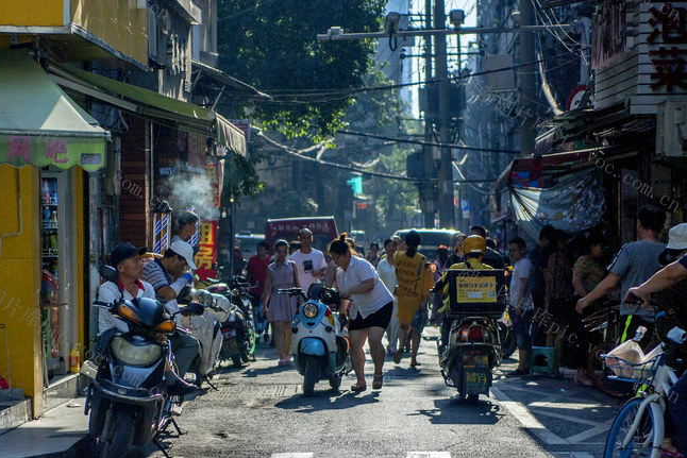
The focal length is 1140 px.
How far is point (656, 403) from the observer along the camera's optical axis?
6723mm

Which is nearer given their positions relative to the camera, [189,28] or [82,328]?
[82,328]

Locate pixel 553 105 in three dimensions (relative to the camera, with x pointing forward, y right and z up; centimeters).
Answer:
(2785, 511, 300)

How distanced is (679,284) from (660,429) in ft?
7.11

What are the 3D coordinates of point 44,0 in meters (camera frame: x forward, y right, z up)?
(10.43, -2.74, 2.09)

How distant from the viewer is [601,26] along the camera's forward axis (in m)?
17.2

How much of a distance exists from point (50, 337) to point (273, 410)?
2.70 m

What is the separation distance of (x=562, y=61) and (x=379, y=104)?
32160 mm

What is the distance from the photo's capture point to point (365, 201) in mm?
77993

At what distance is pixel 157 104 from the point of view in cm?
1385

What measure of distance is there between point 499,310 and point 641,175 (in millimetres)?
6076

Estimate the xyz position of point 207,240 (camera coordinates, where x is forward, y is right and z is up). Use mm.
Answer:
(22019, -2610, -224)

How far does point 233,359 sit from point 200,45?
11.9 m

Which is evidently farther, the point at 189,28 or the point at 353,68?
the point at 353,68

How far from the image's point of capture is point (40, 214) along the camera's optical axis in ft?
37.7

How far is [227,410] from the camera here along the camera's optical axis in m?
12.0

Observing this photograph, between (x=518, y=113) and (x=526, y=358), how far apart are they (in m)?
10.3

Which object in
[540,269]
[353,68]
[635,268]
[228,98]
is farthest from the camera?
[353,68]

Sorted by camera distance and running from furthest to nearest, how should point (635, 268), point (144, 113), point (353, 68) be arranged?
point (353, 68) → point (144, 113) → point (635, 268)

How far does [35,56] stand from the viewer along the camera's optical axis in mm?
10835

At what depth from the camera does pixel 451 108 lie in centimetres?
4471

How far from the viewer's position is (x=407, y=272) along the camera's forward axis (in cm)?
1733

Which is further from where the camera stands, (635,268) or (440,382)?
(440,382)
